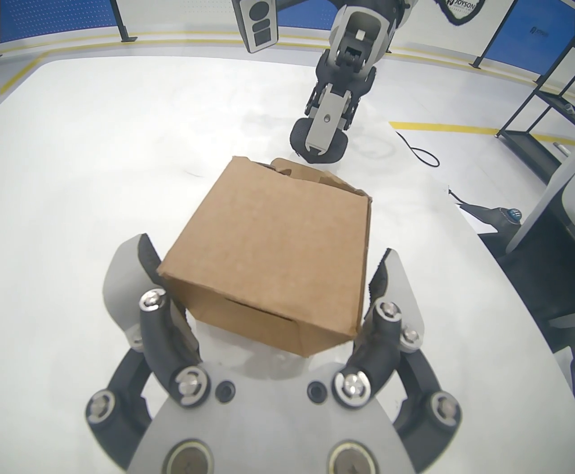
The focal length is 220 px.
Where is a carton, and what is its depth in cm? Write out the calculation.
Position in the image: (278, 243)
Edges: (188, 221), (365, 281)
Apparent span = sqrt((365 - 188)**2 + (281 - 221)**2) = 187 px
Physical span ~ 8.0 cm
Distance = focal length * physical span / apparent span = 220 * 8.0 / 187 = 9.4 cm
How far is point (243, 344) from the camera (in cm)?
14.3
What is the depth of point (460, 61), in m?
2.81
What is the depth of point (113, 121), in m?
0.26
